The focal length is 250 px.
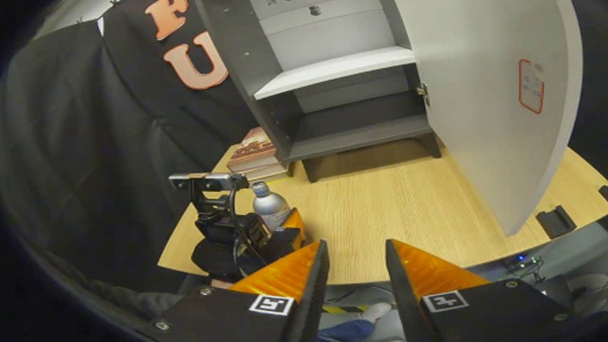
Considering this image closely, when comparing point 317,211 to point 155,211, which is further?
point 155,211

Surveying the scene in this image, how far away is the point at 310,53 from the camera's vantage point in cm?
77.2

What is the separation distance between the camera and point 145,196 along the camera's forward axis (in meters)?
1.259

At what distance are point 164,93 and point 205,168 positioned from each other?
51.1 cm

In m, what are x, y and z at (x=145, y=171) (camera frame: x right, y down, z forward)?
(-0.920, 0.024, 1.205)

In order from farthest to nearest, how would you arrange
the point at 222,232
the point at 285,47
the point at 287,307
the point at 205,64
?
the point at 205,64 → the point at 285,47 → the point at 222,232 → the point at 287,307

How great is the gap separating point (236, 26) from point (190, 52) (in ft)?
1.794

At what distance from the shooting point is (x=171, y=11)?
78.0 cm

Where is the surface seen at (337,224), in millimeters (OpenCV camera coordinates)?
(76, 146, 576)

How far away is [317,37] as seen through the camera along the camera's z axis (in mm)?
725

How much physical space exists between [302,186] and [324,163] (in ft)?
0.414

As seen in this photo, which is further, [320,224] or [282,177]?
[282,177]

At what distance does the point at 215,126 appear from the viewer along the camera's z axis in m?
1.164

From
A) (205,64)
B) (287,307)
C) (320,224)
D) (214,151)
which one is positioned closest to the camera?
(287,307)

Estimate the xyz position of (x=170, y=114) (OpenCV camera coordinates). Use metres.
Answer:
(-0.679, -0.292, 1.069)

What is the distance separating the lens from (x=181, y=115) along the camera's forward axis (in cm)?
108.9

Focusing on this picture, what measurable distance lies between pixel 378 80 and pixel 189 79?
2.823ft

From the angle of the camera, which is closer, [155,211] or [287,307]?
[287,307]

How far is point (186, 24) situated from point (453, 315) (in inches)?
49.61

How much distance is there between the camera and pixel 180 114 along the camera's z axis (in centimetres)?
108.5

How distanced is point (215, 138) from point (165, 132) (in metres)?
0.278

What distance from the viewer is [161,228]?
129.9 cm

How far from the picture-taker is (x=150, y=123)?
42.17 inches
